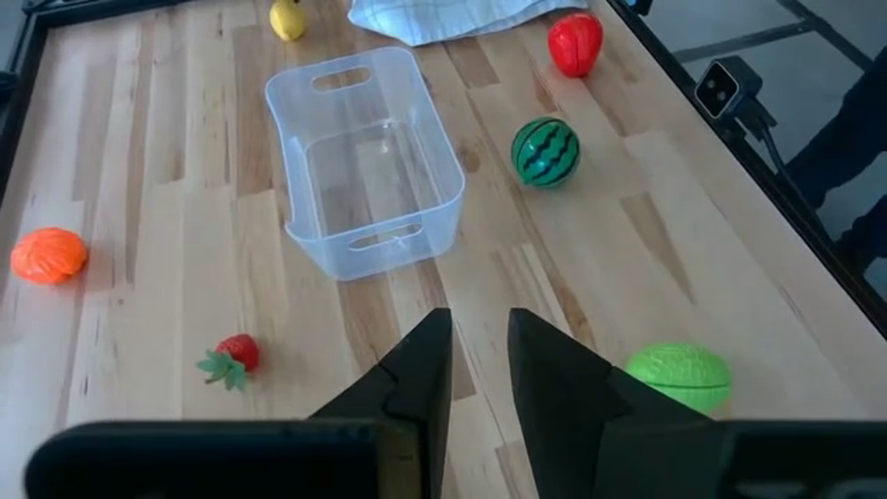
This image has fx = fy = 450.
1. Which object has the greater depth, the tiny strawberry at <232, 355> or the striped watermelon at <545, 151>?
The striped watermelon
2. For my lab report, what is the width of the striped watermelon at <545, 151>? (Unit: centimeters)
Approx. 6 centimeters
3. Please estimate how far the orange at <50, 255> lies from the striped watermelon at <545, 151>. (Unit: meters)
Approx. 0.44 meters
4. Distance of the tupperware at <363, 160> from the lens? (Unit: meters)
Approx. 0.46 meters
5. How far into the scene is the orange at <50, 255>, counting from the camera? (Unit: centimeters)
Approx. 39 centimeters
